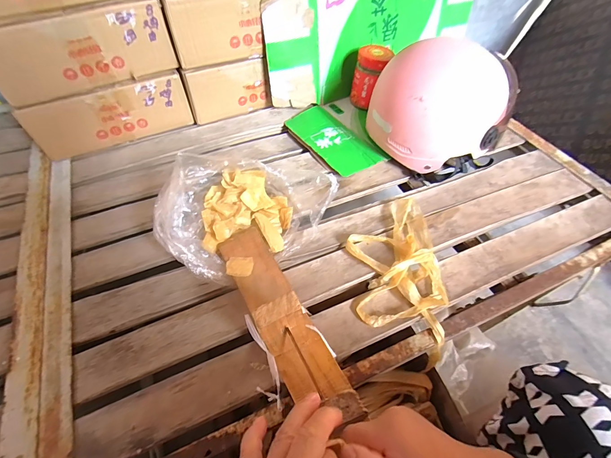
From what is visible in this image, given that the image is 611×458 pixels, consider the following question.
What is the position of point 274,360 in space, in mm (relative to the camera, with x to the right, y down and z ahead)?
(-34, 145, 342)

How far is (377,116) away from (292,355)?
1.347 ft

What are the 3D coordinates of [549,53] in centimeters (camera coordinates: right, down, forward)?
(93.1, -66.8, 118.8)

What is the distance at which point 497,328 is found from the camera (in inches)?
32.19

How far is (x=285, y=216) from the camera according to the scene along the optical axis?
1.559 feet

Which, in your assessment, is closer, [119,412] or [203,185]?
[119,412]

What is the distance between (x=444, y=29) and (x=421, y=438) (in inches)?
33.35

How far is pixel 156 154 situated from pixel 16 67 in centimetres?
21.4

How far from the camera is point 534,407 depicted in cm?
31.8

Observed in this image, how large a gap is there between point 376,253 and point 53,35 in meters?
0.56

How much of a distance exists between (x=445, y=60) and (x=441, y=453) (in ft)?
1.73

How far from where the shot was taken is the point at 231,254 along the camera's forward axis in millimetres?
424

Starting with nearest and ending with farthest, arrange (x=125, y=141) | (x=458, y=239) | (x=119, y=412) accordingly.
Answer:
(x=119, y=412) → (x=458, y=239) → (x=125, y=141)

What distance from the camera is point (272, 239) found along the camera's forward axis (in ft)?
1.45

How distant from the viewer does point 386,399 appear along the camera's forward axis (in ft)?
1.45

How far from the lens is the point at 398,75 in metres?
0.50

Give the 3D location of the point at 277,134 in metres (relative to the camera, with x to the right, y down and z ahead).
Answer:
(-0.057, -0.193, 0.634)

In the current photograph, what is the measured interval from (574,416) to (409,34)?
2.443 feet

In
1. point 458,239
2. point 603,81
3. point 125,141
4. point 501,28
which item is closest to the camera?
point 458,239

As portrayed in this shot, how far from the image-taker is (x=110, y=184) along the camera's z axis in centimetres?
54.8

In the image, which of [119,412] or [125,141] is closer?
[119,412]

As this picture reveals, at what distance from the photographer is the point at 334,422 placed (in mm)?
246
